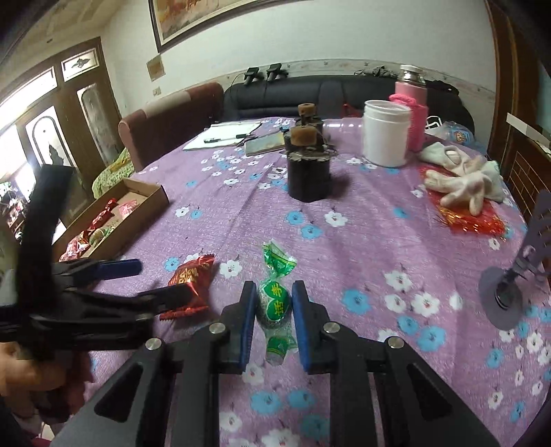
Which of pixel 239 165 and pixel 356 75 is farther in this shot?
pixel 356 75

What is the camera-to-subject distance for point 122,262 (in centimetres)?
17.8

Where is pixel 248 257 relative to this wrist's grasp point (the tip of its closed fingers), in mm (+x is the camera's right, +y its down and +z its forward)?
(-29, -9, 98)

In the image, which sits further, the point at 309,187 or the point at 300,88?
the point at 300,88

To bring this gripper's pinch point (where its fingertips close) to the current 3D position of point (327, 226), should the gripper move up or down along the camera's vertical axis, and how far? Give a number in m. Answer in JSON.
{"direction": "up", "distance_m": 0.042}

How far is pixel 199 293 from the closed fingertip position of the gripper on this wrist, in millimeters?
95

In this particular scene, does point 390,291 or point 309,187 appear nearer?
point 390,291

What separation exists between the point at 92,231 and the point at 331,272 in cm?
45.7

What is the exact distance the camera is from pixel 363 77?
1.025m

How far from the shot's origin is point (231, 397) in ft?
0.406

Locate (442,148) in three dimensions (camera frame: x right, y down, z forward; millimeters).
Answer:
(301, -150, 268)

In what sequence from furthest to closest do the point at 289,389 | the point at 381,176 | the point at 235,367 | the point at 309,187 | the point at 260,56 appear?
the point at 260,56 → the point at 381,176 → the point at 309,187 → the point at 289,389 → the point at 235,367

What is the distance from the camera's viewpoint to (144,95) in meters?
1.964

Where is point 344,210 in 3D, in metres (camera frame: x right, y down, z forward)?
(0.086, -0.026, 0.251)

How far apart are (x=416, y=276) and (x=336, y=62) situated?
1598mm

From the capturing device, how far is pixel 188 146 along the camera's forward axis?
0.549 meters

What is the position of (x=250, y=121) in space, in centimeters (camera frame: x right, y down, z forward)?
(-8.0, -36.4, 62.8)

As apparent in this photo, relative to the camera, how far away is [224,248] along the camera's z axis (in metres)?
0.241

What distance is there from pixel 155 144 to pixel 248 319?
5.106 ft

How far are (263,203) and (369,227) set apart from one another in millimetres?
143

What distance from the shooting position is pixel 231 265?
22.2cm

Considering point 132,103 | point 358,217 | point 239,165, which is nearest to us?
point 358,217

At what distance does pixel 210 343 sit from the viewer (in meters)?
0.067

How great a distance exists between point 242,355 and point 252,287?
47mm

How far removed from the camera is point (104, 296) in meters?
0.098

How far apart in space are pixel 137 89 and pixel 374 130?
3.131 m

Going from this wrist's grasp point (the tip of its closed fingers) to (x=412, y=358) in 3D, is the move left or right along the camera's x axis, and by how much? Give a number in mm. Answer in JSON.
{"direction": "right", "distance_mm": 47}
